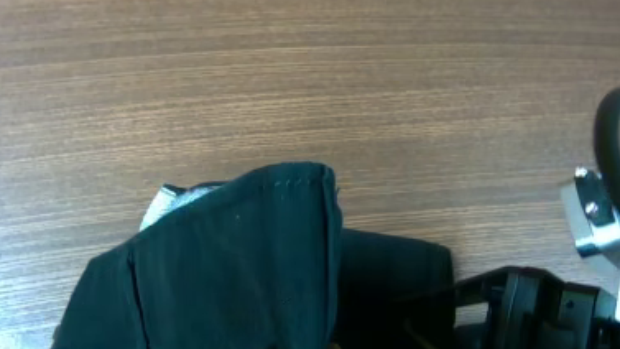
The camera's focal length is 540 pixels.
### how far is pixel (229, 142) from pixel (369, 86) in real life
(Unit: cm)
~11.1 centimeters

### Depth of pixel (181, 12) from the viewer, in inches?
~15.9 inches

